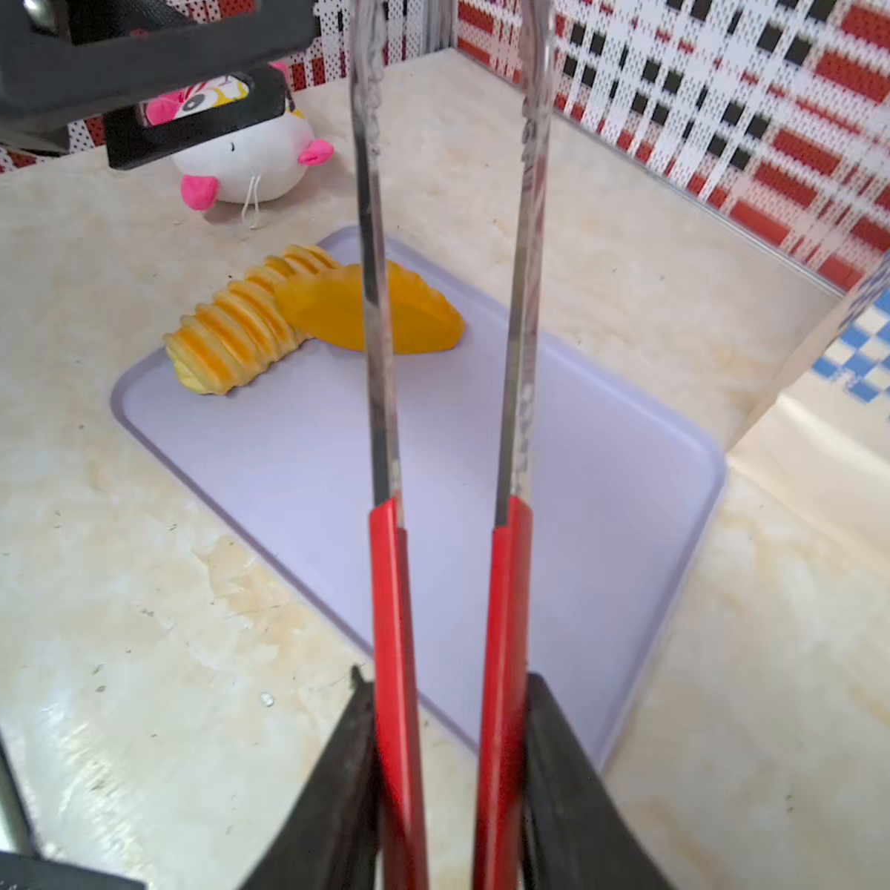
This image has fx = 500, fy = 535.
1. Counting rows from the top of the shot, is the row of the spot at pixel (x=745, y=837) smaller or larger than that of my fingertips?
Larger
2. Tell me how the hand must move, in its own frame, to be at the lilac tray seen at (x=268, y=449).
11.9 centimetres left / 7.5 centimetres down / 24.0 centimetres forward
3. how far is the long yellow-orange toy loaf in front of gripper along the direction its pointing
Approximately 27.1 centimetres
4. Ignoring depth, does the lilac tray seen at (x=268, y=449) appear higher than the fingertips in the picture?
Yes
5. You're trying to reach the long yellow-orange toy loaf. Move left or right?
Left
